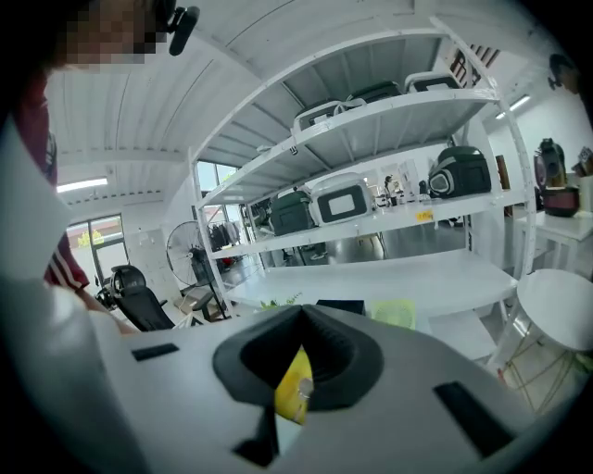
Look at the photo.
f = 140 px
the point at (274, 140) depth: 112 centimeters
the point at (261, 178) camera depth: 88 centimeters
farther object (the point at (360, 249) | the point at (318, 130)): The point at (360, 249)
